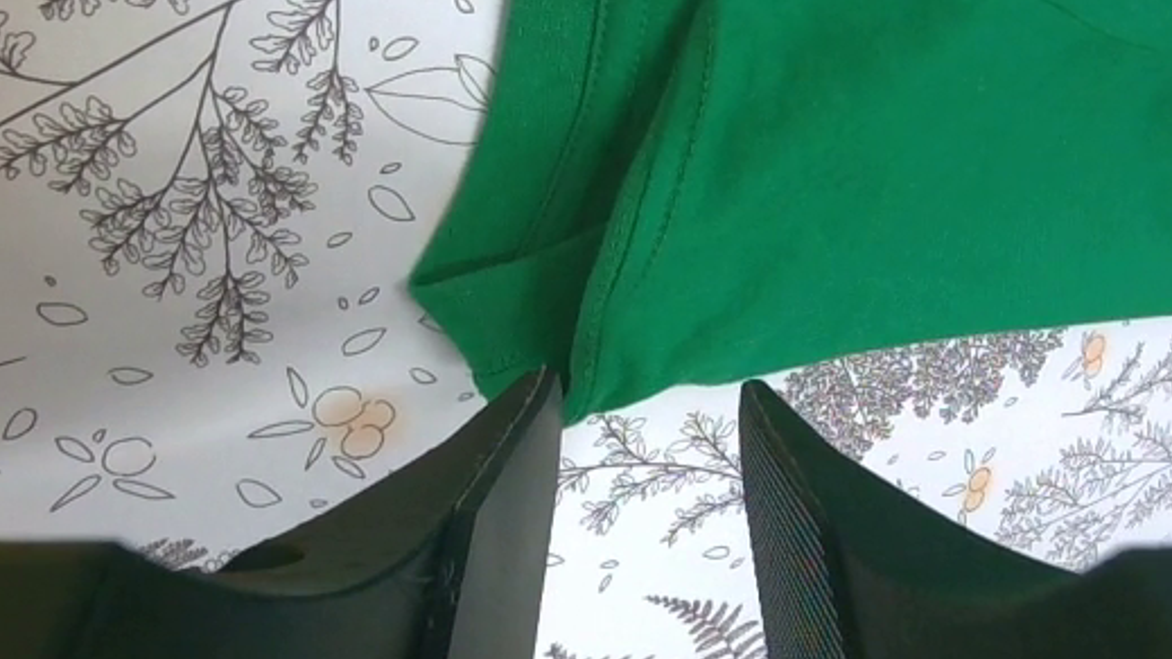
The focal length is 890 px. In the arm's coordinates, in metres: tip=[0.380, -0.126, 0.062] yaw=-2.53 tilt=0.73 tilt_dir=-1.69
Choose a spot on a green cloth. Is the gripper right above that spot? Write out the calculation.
Green cloth: pixel (1012, 44)
Going straight down, the gripper lands at: (549, 321)
Offset right in the image ≈ 0.115 m
Offset up in the image ≈ 0.051 m
Image right, in the arm's axes = (cos(yaw), sin(yaw)) = (cos(-2.53), sin(-2.53)) = (-0.819, -0.574)
Image up, in the arm's axes = (-sin(yaw), cos(yaw)) = (0.574, -0.819)
Move = offset right × image right + offset up × image up = 0.115 × (-0.819, -0.574) + 0.051 × (0.574, -0.819) = (-0.065, -0.108) m
New position = tip + move = (0.380, -0.126) + (-0.065, -0.108) = (0.315, -0.234) m
Length of the move = √((-0.065)² + (-0.108)²) = 0.126 m
Lined up (within 0.02 m)? 0.126 ≥ 0.02, so no
